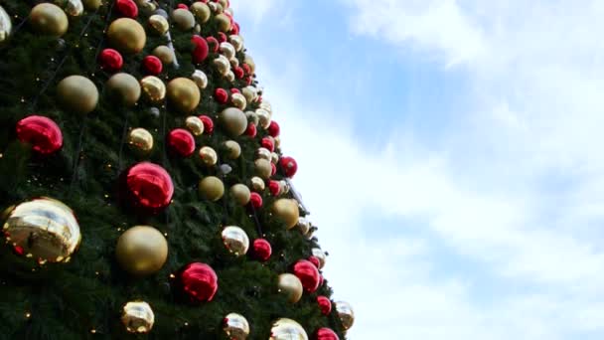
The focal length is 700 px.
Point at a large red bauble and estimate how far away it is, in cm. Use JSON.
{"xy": [149, 187], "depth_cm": 275.2}
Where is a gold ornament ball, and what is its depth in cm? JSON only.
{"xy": [141, 251], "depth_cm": 260.8}
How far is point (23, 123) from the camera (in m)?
2.60
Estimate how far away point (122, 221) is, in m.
2.84
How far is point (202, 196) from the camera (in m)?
3.58
